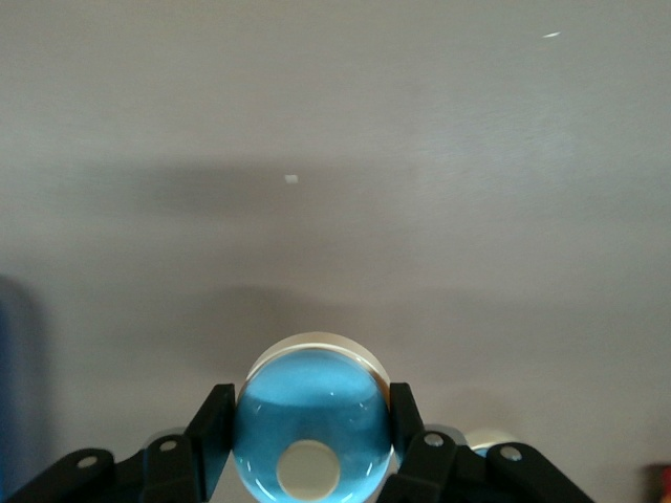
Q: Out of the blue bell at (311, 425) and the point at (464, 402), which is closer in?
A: blue bell at (311, 425)
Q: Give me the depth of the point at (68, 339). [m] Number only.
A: 0.267
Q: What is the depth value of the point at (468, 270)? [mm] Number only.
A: 251
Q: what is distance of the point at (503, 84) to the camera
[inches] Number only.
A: 9.1
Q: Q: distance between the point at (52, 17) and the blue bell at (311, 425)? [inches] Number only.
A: 10.3
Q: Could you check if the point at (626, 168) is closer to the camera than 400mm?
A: yes
